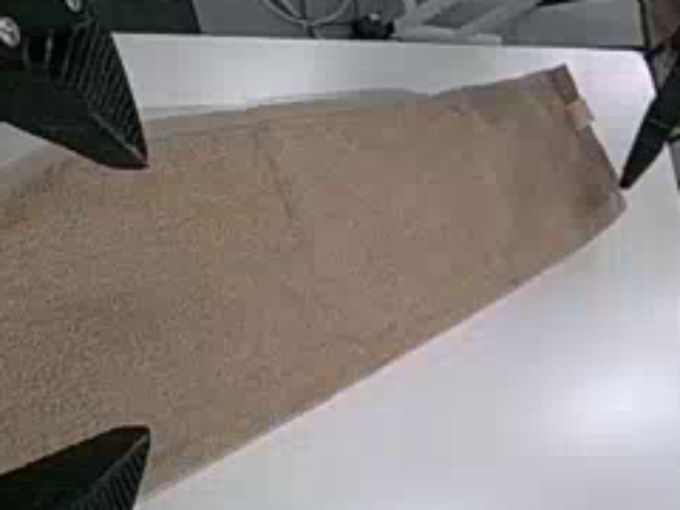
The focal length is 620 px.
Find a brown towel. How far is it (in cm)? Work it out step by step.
Pixel: (174, 298)
Edge pixels: (189, 121), (270, 428)
Size in the image = sqrt((270 - 189)^2 + (428 - 121)^2) = 318 px
True size: about 17.4 cm
Distance = focal length * true size / size in the image = 620 * 17.4 / 318 = 33.9 cm
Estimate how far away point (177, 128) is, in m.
0.330
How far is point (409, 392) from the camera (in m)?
0.434
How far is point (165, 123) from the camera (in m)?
0.328
